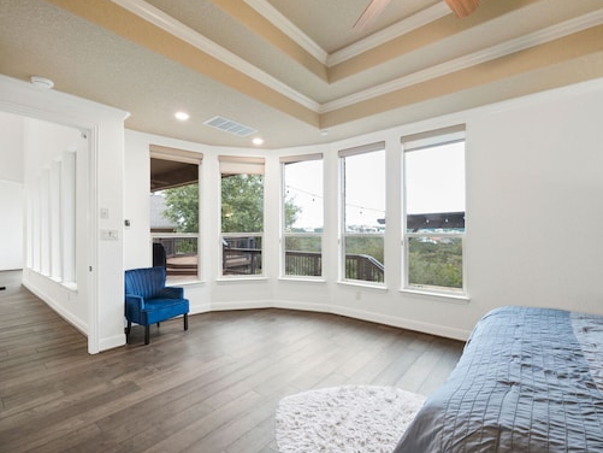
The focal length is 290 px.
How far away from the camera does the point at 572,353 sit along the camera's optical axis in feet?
4.81

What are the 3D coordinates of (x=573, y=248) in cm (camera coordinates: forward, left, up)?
(280, -267, -22)

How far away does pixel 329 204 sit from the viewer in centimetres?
460

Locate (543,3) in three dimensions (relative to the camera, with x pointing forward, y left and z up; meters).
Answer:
(2.11, -1.74, 1.60)

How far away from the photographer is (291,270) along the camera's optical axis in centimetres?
495

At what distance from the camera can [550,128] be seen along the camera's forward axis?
292 cm

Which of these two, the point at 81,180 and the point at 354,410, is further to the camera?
the point at 81,180

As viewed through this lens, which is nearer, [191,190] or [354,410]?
[354,410]

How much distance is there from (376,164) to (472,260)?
1.83 meters

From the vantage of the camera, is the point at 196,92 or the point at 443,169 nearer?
the point at 196,92

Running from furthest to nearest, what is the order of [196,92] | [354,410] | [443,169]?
[443,169] > [196,92] > [354,410]

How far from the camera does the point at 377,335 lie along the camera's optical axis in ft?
11.8

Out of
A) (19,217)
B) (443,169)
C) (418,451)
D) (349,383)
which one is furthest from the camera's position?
(19,217)

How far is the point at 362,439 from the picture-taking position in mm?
1744

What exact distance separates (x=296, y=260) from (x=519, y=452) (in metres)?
4.16

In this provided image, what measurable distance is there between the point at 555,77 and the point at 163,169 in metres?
4.73

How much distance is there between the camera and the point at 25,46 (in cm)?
221

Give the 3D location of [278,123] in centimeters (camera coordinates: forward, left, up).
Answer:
(374, 28, 129)

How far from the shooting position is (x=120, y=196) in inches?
133

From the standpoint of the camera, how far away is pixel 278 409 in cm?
210

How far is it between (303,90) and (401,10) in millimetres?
1300

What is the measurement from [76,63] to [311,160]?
3123mm

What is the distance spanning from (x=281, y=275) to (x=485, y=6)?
4061mm
